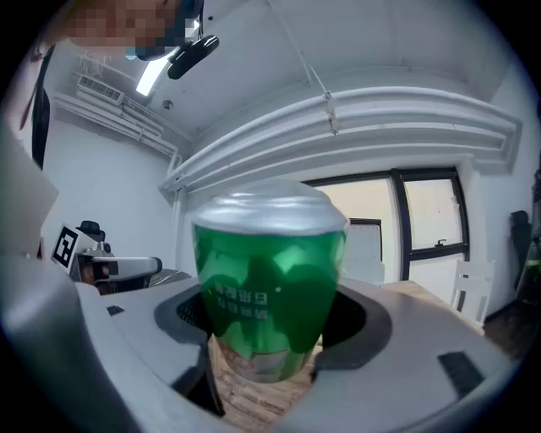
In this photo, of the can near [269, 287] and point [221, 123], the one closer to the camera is the can near [269, 287].
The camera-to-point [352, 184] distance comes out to 1.27 m.
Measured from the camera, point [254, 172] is 1.55 m away.
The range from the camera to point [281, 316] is 0.06 m.
